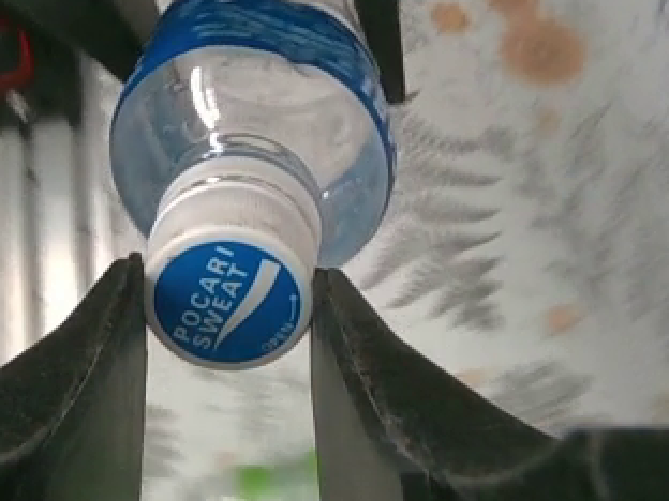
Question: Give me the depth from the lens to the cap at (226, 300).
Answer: 12.3 centimetres

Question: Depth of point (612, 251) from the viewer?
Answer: 44.1 centimetres

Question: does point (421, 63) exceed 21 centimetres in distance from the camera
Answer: yes

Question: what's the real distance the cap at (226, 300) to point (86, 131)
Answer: 38.5 centimetres

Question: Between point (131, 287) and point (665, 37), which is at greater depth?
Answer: point (665, 37)

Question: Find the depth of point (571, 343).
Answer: 42.7 centimetres

